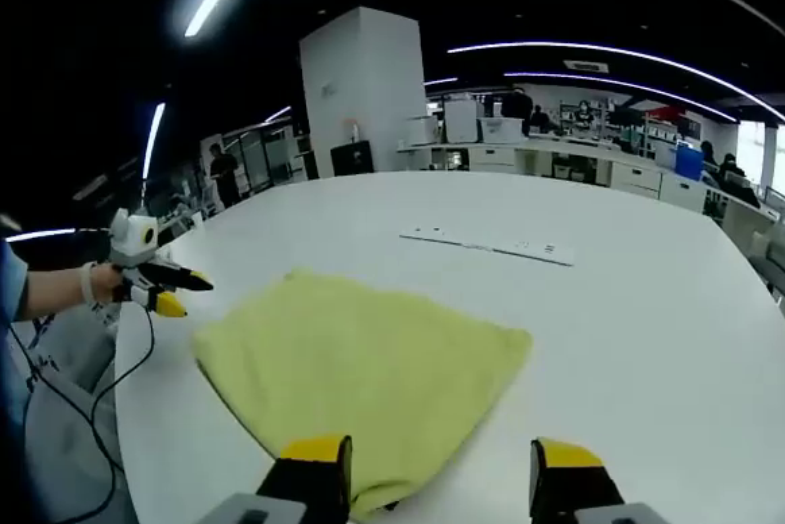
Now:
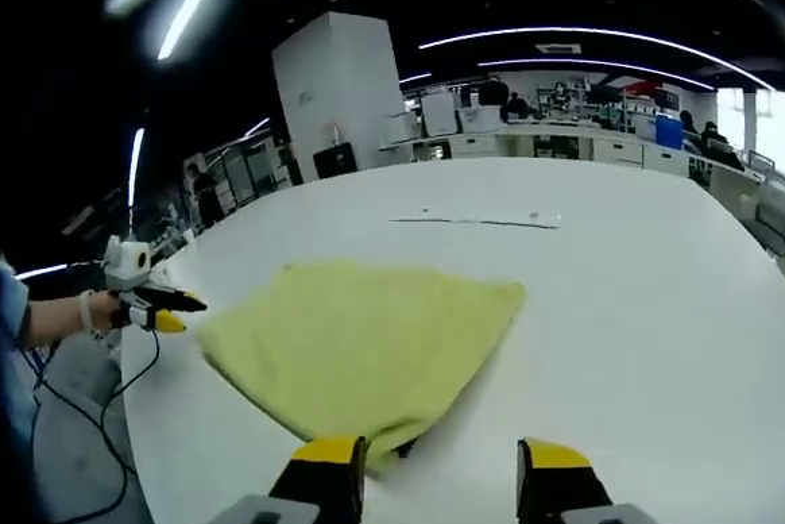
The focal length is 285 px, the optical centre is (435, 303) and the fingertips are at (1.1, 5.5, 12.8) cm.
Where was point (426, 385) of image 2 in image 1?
[420, 441]
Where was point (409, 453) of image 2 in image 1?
[398, 505]
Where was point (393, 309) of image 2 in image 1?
[391, 346]
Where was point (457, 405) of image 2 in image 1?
[450, 465]
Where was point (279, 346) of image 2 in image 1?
[272, 367]
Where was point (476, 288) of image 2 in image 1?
[481, 329]
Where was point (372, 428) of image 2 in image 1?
[360, 485]
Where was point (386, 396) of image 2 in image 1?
[378, 445]
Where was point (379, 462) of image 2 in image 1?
[364, 515]
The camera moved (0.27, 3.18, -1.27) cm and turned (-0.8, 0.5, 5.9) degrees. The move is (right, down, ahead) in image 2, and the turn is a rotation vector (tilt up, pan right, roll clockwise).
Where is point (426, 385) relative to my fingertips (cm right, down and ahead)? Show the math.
Same point in image 1: (420, 441)
Lens distortion: too large to triangulate
Estimated depth ≈ 18.4 cm
Right of the camera = (x − centre x) × depth ÷ focal length = (426 − 435) × 18.4 ÷ 285 = -0.6 cm
Down from the camera = (y − centre y) × depth ÷ focal length = (385 − 303) × 18.4 ÷ 285 = 5.3 cm
From the fingertips = (right, down, depth) − fingertips = (-0.6, 5.3, 18.4) − (1.1, 5.5, 12.8) = (-1.7, -0.2, 5.6) cm
Between the fingers? no
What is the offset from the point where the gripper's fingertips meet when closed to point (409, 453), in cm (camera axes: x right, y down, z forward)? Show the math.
Same point in image 1: (398, 505)
Lens distortion: too large to triangulate
Estimated depth ≈ 15.8 cm
Right of the camera ≈ -1.6 cm
Down from the camera ≈ 9.2 cm
From the fingertips = (right, down, depth) − fingertips = (-1.6, 9.2, 15.8) − (1.1, 5.5, 12.8) = (-2.7, 3.7, 3.0) cm
Between the fingers? no
